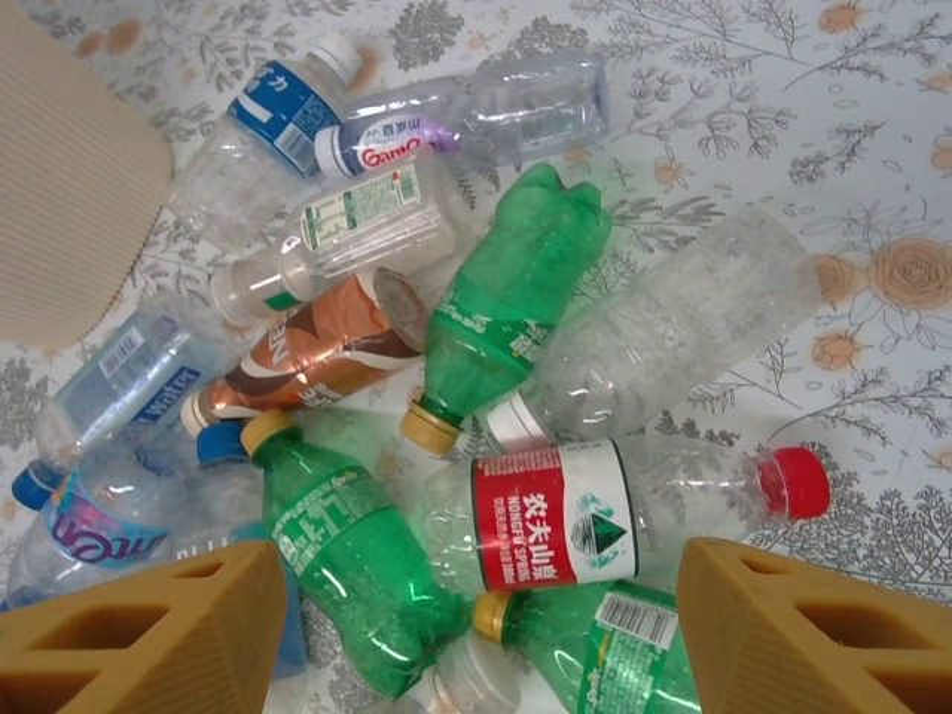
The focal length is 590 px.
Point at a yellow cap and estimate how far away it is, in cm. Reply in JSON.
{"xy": [421, 427], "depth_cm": 29.9}
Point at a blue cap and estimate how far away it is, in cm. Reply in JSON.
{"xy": [219, 439], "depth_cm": 34.0}
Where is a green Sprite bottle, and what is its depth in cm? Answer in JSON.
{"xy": [603, 640], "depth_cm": 23.7}
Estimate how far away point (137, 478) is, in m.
0.320
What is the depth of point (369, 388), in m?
0.363
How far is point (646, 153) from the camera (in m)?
0.350
